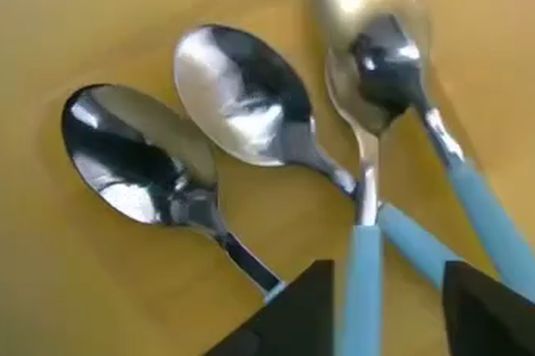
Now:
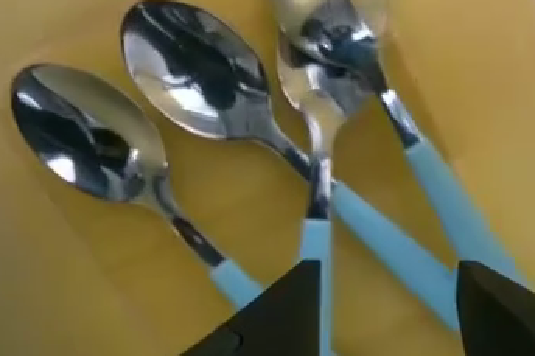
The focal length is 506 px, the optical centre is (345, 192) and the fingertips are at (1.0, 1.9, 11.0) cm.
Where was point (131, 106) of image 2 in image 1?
[183, 126]
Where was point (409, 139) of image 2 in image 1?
[451, 161]
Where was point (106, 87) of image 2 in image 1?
[161, 107]
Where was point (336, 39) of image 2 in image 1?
[380, 59]
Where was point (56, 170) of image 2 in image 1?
[103, 192]
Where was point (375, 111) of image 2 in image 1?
[418, 131]
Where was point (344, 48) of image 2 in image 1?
[387, 68]
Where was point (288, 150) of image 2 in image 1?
[334, 173]
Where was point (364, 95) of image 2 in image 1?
[408, 114]
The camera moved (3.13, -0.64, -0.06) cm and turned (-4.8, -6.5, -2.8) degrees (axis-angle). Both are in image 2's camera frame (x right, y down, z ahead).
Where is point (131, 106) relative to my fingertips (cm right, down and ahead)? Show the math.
In image 1: (183, 126)
Lens distortion: small
Without the rotation = (183, 126) rotated by (4.8, 6.5, 2.8) degrees = (247, 78)
Shift in x = 247 - 131 = 116 px
Pixels from centre = 247 - 345 = -98 px
Depth = (focal length × move right - pixels from centre × move ahead) / shift = (506 × 3.13 - (-98) × (-0.06)) / 116 = (1583.78 - 5.88) / 116 = 1577.9 / 116 = 13.6 cm
Right of the camera = (x - centre x) × depth / focal length = (131 - 345) × 13.6 / 506 = -5.8 cm
Down from the camera = (y - centre y) × depth / focal length = (106 - 192) × 13.6 / 506 = -2.3 cm
Offset = (right, down, depth) - fingertips = (-5.8, -2.3, 13.6) - (1.0, 1.9, 11.0) = (-6.8, -4.2, 2.6) cm
Between the fingers? no
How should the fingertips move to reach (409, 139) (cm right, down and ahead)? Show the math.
In image 1: (451, 161)
Lens distortion: small
Without the rotation = (451, 161) rotated by (4.8, 6.5, 2.8) degrees = (516, 123)
Shift in x = 516 - 409 = 107 px
Pixels from centre = 516 - 345 = 171 px
Depth = (focal length × move right - pixels from centre × move ahead) / shift = (506 × 3.13 - 171 × (-0.06)) / 107 = (1583.78 - (-10.26)) / 107 = 1594.04 / 107 = 14.9 cm
Right of the camera = (x - centre x) × depth / focal length = (409 - 345) × 14.9 / 506 = 1.9 cm
Down from the camera = (y - centre y) × depth / focal length = (139 - 192) × 14.9 / 506 = -1.6 cm
Offset = (right, down, depth) - fingertips = (1.9, -1.6, 14.9) - (1.0, 1.9, 11.0) = (0.9, -3.5, 3.9) cm
Between the fingers? no
